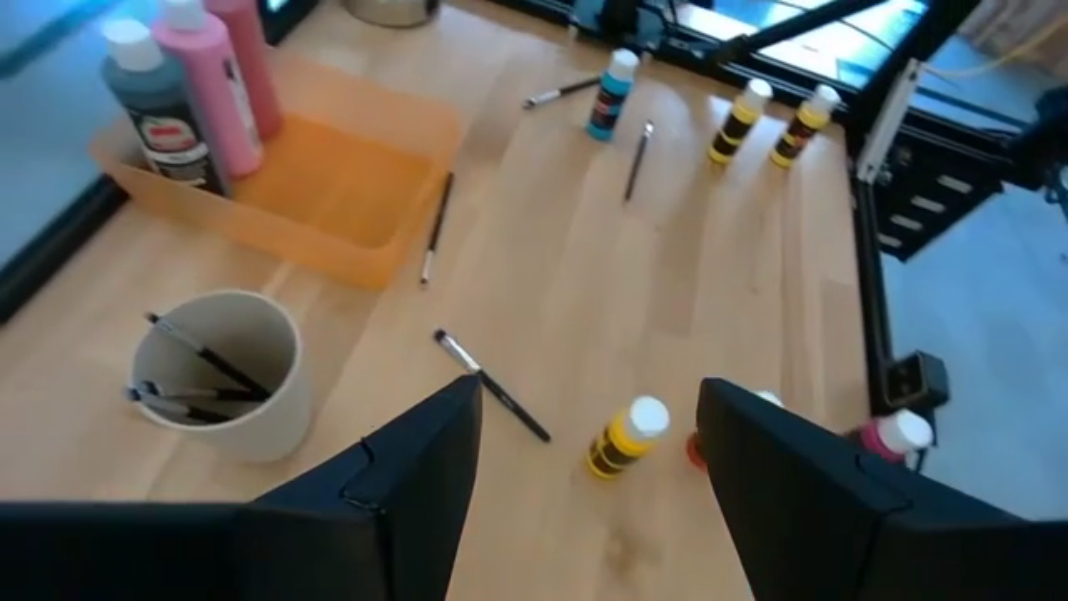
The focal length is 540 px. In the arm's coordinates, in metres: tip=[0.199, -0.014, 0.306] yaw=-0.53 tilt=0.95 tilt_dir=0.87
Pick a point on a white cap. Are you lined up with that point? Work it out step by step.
White cap: pixel (136, 50)
Where the gripper would land if lowered vertically: (450, 583)
Gap right in the picture: about -0.248 m
Gap up in the picture: about 0.291 m
Picture right, in the arm's axes = (cos(yaw), sin(yaw)) = (cos(-0.53), sin(-0.53)) = (0.863, -0.506)
Picture up, in the arm's axes = (-sin(yaw), cos(yaw)) = (0.506, 0.863)
Move = gap right * picture right + gap up * picture up = -0.248 * (0.863, -0.506) + 0.291 * (0.506, 0.863) = (-0.067, 0.377) m
New position = tip + move = (0.199, -0.014) + (-0.067, 0.377) = (0.132, 0.363) m
Length of the move = sqrt((-0.067)^2 + 0.377^2) = 0.383 m
Lined up (within 0.02 m)? 0.383 >= 0.02, so no
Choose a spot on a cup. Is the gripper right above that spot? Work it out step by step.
Cup: pixel (231, 319)
Where the gripper would land if lowered vertically: (450, 583)
Gap right in the picture: about -0.155 m
Gap up in the picture: about 0.130 m
Picture right, in the arm's axes = (cos(yaw), sin(yaw)) = (cos(-0.53), sin(-0.53)) = (0.863, -0.506)
Picture up, in the arm's axes = (-sin(yaw), cos(yaw)) = (0.506, 0.863)
Move = gap right * picture right + gap up * picture up = -0.155 * (0.863, -0.506) + 0.130 * (0.506, 0.863) = (-0.068, 0.191) m
New position = tip + move = (0.199, -0.014) + (-0.068, 0.191) = (0.131, 0.177) m
Length of the move = sqrt((-0.068)^2 + 0.191^2) = 0.203 m
Lined up (within 0.02 m)? 0.203 >= 0.02, so no
